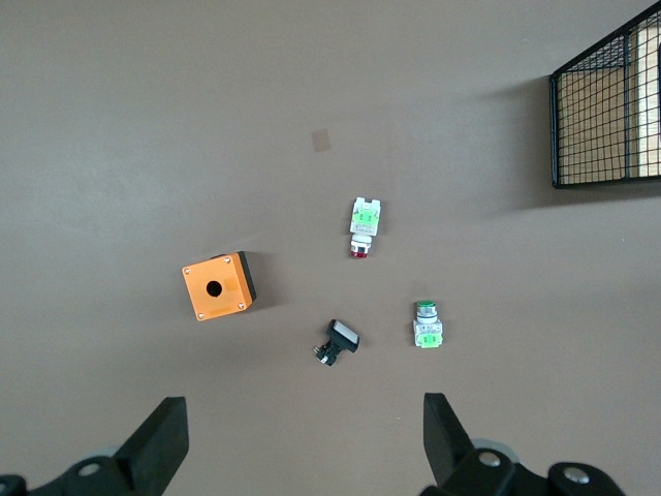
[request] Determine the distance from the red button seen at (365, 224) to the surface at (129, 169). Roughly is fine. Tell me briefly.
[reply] Looks like 0.35 metres.
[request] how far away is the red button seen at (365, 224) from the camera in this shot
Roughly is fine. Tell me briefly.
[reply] 0.55 metres from the camera.
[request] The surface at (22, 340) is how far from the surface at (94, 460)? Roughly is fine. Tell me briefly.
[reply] ~0.67 metres
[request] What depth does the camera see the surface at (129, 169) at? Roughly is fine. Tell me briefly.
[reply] 0.58 metres.
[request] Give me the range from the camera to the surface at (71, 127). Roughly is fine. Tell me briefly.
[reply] Its depth is about 0.58 metres.
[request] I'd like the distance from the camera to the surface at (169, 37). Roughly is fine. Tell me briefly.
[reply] 0.56 metres, roughly.
